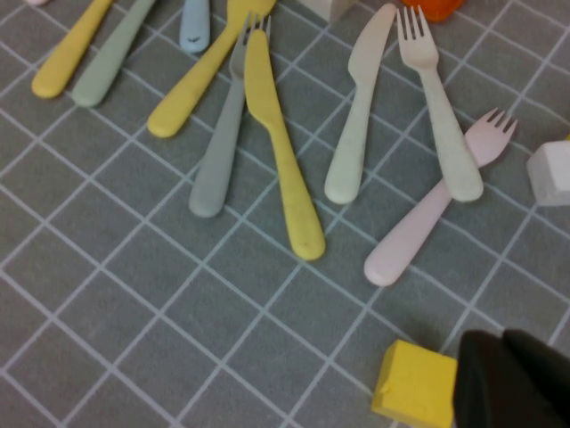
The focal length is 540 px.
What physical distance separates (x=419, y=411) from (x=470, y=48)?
0.27 m

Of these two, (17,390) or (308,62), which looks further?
(308,62)

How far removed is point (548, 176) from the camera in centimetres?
33.2

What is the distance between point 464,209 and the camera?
0.34 metres

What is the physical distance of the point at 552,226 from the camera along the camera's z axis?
342 millimetres

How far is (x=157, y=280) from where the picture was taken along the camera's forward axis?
1.066ft

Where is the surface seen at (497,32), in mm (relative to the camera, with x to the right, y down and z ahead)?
(158, -143, 402)

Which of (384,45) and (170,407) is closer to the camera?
(170,407)

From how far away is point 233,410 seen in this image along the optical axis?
297mm

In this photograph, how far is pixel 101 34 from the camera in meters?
0.40

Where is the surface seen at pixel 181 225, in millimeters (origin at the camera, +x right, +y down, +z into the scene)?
(-64, -1, 339)

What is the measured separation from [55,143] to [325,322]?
0.696ft

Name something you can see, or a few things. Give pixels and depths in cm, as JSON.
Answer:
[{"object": "grey fork", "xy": [221, 144], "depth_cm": 35.3}, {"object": "yellow cube", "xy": [418, 386], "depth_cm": 27.0}, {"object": "yellow knife", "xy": [282, 152], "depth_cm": 35.0}]

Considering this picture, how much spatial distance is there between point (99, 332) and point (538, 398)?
27.1 cm

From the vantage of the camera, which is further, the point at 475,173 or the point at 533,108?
the point at 533,108

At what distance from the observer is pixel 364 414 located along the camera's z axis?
0.976 feet

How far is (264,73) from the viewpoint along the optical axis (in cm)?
37.3

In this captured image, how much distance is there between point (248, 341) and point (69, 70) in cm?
22.6
